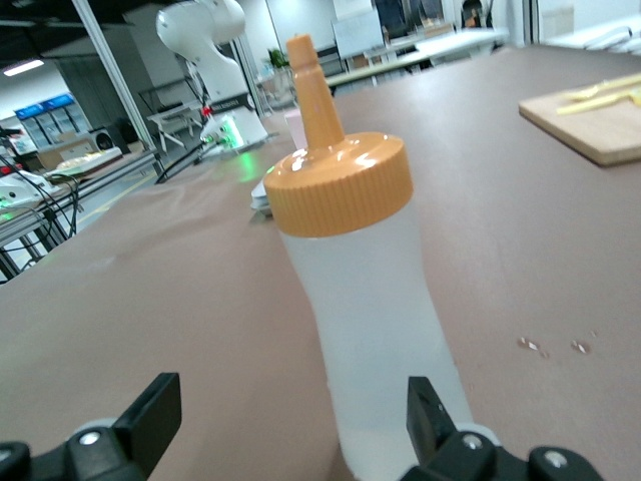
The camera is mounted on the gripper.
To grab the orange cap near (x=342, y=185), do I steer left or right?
Right
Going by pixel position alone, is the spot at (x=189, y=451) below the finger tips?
Yes
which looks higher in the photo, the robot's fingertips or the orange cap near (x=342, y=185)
The orange cap near (x=342, y=185)
